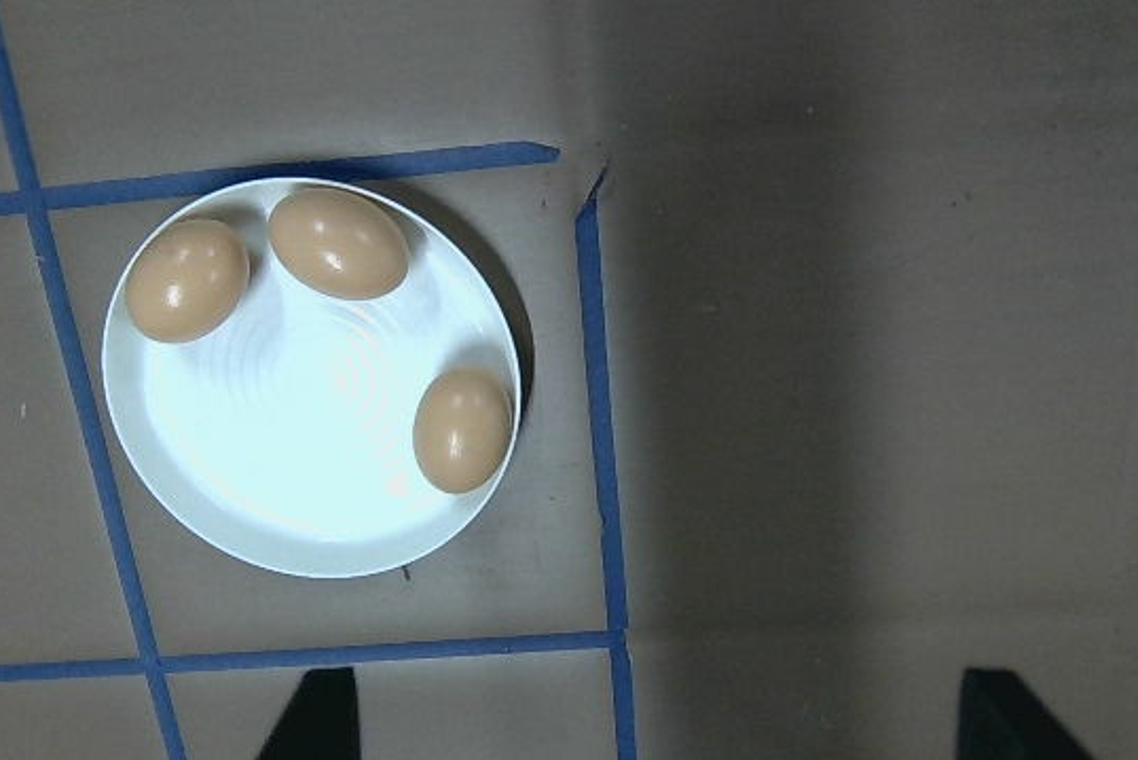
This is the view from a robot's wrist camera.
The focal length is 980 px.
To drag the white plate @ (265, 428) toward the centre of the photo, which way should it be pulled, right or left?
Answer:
right
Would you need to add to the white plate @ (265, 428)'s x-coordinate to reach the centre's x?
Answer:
yes
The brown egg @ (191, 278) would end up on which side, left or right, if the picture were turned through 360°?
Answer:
left
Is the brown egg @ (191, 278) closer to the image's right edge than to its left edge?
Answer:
no
